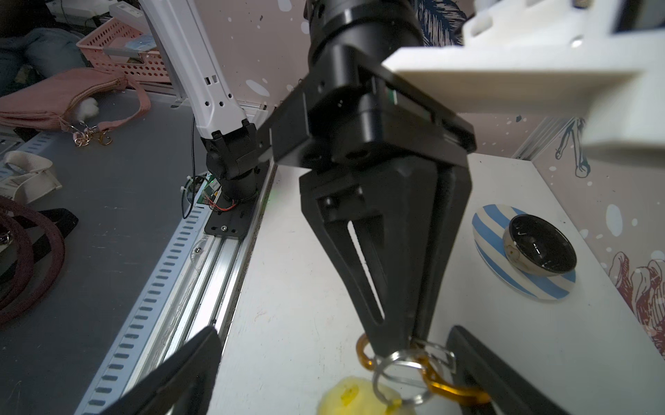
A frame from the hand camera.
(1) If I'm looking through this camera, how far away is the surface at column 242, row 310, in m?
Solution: 0.349
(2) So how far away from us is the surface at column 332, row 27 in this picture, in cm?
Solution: 10.4
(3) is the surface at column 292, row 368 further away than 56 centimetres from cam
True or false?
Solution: False.
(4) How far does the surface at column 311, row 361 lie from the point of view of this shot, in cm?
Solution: 32.2
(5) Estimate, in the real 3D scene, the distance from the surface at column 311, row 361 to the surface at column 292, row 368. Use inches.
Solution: 1.1
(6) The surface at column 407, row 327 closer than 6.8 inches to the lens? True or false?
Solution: True.
